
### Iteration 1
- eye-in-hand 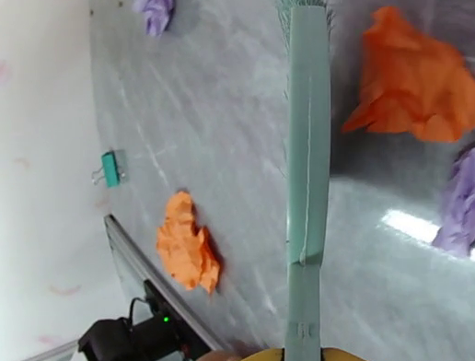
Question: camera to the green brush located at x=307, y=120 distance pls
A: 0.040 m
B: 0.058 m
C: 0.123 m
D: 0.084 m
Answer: D


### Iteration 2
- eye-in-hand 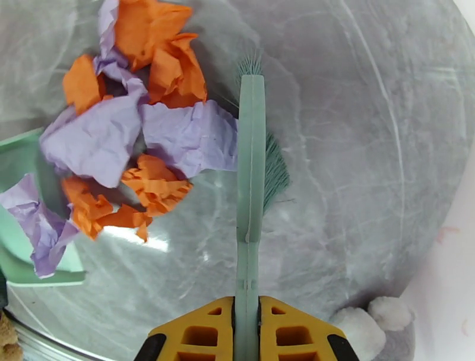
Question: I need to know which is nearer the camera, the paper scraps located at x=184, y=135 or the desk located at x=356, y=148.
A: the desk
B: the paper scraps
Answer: B

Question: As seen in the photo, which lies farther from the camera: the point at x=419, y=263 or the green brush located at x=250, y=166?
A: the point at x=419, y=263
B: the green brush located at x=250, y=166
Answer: A

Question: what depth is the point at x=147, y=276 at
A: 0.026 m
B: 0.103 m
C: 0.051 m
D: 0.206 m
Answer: D

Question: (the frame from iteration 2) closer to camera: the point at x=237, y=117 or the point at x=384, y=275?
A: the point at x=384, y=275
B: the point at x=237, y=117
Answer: B

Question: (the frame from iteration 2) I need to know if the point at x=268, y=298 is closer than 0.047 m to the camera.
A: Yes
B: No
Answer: B

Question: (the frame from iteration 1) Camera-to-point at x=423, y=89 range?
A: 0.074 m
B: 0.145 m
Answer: B

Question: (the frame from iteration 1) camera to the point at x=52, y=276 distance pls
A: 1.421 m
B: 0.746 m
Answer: B

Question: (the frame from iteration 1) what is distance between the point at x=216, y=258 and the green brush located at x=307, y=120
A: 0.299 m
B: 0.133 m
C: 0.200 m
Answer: A

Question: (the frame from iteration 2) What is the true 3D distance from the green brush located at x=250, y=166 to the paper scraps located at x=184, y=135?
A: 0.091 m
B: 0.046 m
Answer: A

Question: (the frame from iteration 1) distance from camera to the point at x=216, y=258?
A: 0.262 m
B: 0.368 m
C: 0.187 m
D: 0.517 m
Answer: B

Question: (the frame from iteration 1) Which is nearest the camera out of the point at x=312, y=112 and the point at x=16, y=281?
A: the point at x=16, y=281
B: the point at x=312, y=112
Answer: B

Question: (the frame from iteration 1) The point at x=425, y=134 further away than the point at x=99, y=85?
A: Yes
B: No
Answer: B

